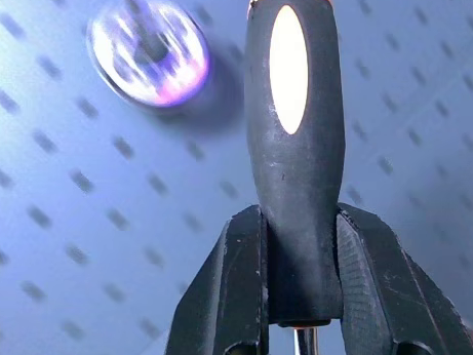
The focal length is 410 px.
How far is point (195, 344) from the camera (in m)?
0.061
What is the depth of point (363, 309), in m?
0.072
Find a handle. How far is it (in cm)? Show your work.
Location: (294, 110)
Opposite edges: (249, 150), (343, 144)
Size in pixels = sqrt((343 - 249)^2 + (150 - 144)^2) = 94 px
Actual size: about 2.3 cm
Distance from the camera = focal length * actual size / size in pixels = 410 * 2.3 / 94 = 10.0 cm
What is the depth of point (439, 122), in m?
0.266
